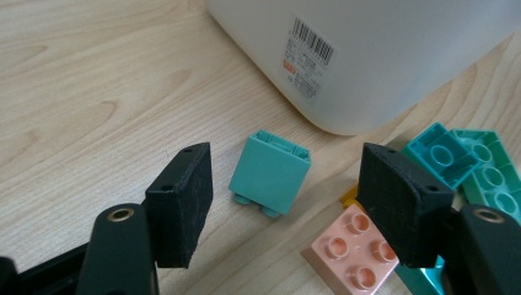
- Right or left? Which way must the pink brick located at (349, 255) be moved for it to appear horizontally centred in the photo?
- left
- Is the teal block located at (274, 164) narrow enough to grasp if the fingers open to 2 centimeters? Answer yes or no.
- no
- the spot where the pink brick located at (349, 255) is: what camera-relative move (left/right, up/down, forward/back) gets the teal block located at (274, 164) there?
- 3.3 centimeters to the right, then 4.0 centimeters down, then 0.6 centimeters back
